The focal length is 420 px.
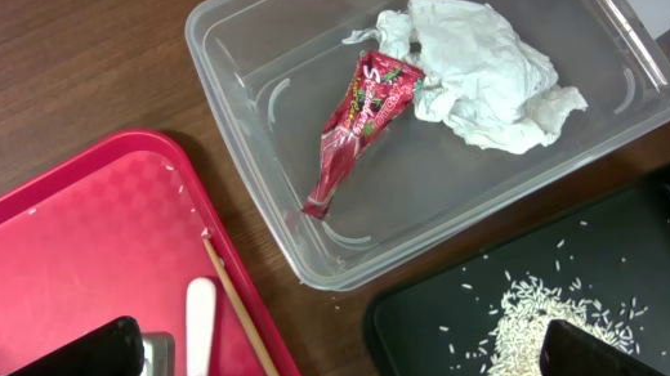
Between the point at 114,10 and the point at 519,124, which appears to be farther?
the point at 114,10

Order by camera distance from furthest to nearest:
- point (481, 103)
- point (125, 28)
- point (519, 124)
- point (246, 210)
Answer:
point (125, 28) → point (246, 210) → point (519, 124) → point (481, 103)

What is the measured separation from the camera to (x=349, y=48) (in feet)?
1.12

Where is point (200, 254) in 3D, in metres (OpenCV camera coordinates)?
(-0.103, 0.051, 0.323)

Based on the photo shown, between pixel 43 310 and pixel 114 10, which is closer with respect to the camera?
pixel 43 310

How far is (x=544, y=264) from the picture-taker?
0.31 metres

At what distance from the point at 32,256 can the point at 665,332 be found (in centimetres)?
47.9

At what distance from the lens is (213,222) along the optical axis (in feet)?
1.02

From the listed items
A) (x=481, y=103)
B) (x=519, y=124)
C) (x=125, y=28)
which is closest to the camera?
(x=481, y=103)

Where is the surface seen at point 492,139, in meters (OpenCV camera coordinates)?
(0.118, -0.036, 0.310)

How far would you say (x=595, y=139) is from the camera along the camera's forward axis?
317 mm

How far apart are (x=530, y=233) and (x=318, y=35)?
225 millimetres

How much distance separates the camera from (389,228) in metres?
0.32

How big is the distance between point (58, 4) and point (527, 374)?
0.49m

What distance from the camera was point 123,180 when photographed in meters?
0.34

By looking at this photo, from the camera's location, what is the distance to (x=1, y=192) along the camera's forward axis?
1.136ft

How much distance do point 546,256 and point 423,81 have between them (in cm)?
16.0

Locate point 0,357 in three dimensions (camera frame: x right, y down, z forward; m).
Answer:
(-0.253, 0.128, 0.319)

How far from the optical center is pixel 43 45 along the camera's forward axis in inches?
14.48

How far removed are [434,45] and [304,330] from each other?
227 mm

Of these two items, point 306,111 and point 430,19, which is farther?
point 306,111

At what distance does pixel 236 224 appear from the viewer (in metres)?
0.33
